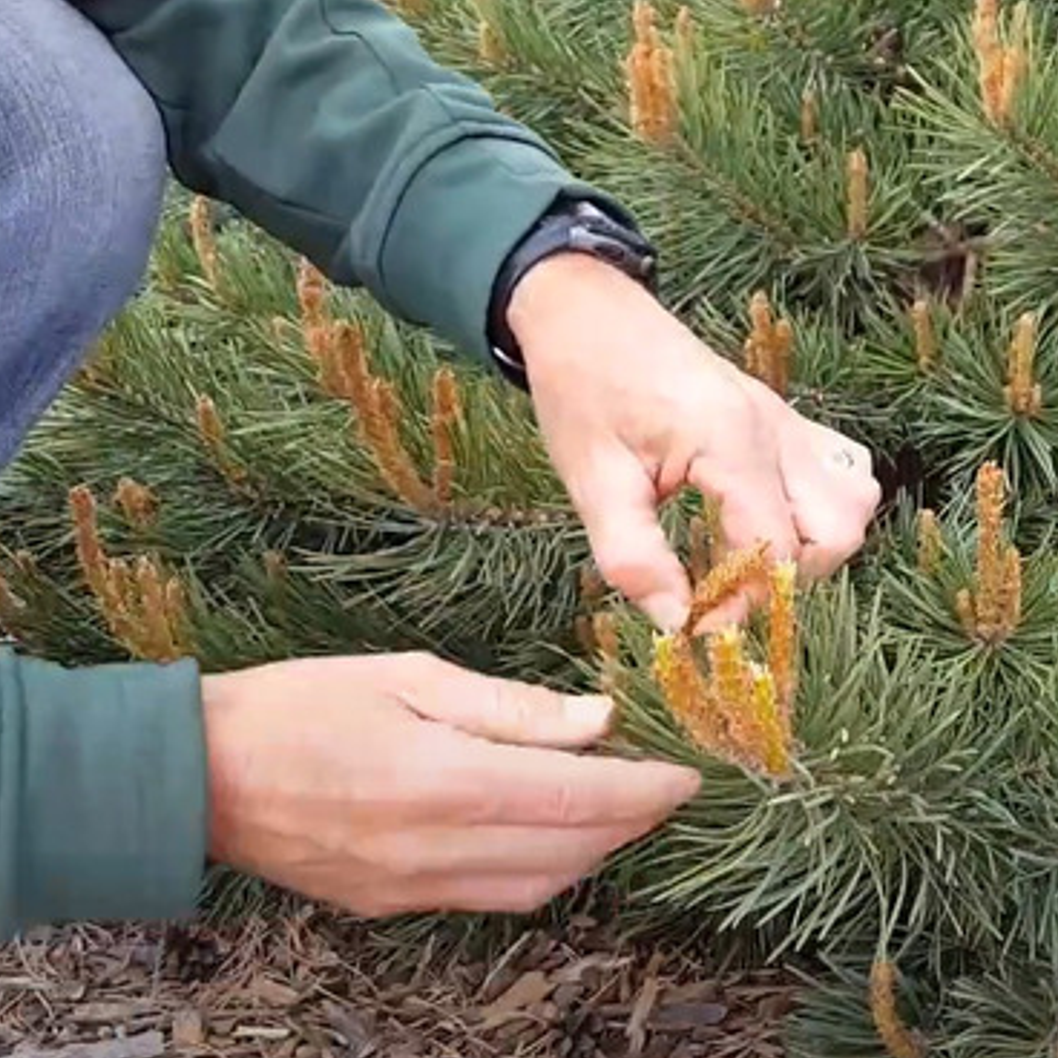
1. Guess how far the black wristwatch is from the lens. I need it in m.
About 1.20 m.
